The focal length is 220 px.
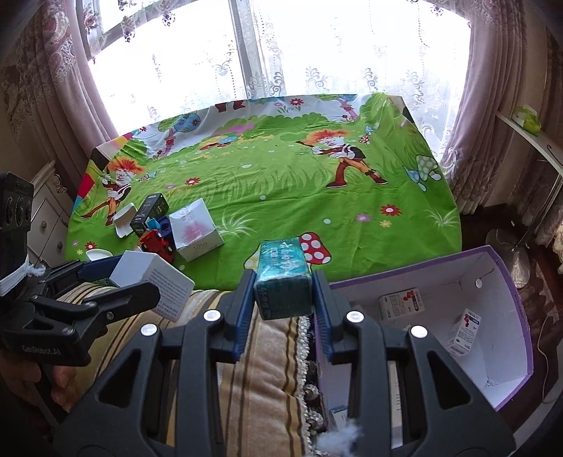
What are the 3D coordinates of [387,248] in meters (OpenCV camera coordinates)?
(0.142, 0.042, 0.274)

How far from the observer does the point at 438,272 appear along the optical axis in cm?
26.5

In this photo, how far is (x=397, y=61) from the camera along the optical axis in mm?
584

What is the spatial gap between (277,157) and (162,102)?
24.02 inches

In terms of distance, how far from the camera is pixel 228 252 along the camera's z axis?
0.31m

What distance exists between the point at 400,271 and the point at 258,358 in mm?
200

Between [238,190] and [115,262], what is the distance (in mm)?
275

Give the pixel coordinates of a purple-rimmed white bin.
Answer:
(493,281)

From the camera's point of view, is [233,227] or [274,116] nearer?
[233,227]

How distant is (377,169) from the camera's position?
1.340 ft

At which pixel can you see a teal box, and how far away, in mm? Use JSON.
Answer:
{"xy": [283, 278], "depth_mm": 109}

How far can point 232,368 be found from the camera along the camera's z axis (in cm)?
13.8

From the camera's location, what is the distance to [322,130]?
0.56 meters

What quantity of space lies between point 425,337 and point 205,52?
2.955 feet

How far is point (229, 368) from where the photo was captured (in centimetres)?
13.8

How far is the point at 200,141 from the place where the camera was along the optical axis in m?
0.63

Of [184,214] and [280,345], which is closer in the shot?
[280,345]

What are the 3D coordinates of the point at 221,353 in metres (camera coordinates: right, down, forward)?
(-0.023, 0.050, 0.066)

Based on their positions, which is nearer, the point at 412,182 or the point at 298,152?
the point at 412,182
